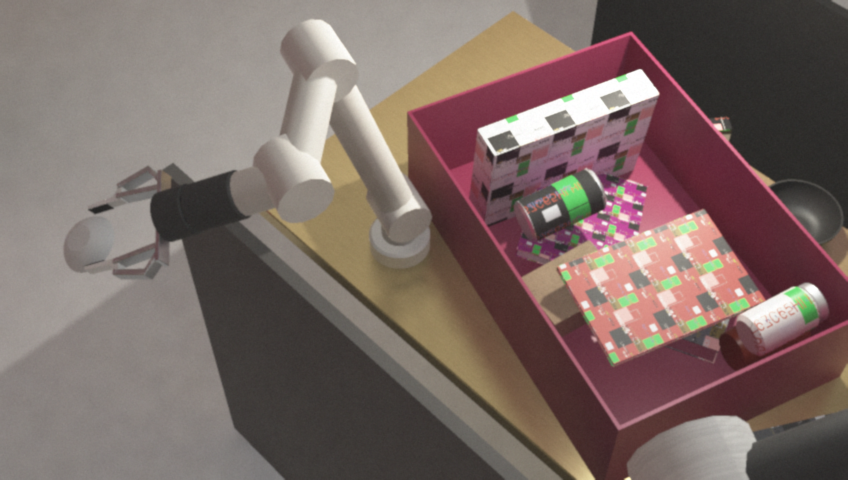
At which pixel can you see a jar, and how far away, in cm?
(782, 319), 152.8 cm

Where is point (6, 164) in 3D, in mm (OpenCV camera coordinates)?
(-1002, -181, 2744)

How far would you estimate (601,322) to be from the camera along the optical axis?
1.551 m

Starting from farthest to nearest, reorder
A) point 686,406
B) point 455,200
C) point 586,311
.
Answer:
1. point 455,200
2. point 586,311
3. point 686,406

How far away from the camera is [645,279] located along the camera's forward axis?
1.586 m

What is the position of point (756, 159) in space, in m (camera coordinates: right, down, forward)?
(0.665, -0.161, 2.287)

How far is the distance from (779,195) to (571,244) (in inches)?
14.83

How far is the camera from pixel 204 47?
299.0 centimetres

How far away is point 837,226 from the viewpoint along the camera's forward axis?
5.797 feet

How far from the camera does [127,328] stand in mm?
2459

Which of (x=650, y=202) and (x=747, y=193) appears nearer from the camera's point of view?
(x=747, y=193)

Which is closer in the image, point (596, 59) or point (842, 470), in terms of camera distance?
point (842, 470)

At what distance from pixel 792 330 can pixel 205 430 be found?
124.5 centimetres

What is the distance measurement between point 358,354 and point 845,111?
3.500 feet

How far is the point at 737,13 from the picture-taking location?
2102mm

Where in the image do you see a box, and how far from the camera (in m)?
(560,143), 1.700 m

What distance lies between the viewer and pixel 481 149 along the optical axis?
1.681m

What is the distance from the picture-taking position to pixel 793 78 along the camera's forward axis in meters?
2.092

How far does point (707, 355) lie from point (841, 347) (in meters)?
0.186
